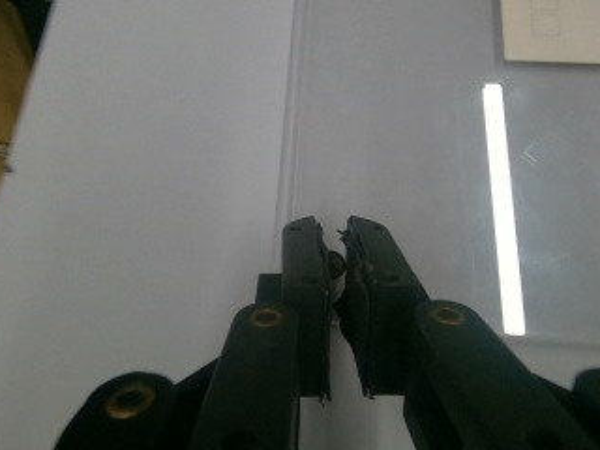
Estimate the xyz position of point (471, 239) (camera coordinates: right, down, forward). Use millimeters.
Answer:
(67, 5, 159)

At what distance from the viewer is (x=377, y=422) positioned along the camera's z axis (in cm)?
13.5

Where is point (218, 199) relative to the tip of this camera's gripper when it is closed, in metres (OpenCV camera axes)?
(-0.039, -0.016, 0.045)

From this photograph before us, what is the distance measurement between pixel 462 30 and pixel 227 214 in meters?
0.131

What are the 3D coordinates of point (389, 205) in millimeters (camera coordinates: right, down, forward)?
(35, -8, 163)

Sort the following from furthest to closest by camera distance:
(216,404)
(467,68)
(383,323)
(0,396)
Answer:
(467,68), (0,396), (383,323), (216,404)

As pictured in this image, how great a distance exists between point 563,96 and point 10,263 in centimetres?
23.1

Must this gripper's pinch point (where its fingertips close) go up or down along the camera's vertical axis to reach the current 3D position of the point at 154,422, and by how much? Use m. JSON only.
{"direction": "down", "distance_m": 0.019}

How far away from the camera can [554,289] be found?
15.4 cm

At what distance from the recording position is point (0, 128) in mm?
215

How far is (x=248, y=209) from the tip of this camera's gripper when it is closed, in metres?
0.054

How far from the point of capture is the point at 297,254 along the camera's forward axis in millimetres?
89

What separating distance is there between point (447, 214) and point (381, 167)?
3.2 centimetres

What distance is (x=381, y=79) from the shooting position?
0.175 m

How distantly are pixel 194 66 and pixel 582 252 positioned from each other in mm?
172

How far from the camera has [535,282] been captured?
0.155 metres

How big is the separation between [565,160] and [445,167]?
0.048 metres

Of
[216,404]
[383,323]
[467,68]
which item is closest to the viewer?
[216,404]

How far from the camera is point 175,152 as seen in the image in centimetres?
16.2

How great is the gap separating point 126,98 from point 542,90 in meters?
0.174

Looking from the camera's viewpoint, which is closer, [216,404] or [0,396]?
[216,404]

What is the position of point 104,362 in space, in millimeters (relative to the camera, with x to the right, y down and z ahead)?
(-70, 49, 144)

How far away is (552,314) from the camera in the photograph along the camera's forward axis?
151 mm

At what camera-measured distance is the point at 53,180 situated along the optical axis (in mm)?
159

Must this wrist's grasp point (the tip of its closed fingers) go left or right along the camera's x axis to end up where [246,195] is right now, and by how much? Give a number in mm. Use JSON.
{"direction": "left", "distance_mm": 28}

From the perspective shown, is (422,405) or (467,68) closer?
(422,405)
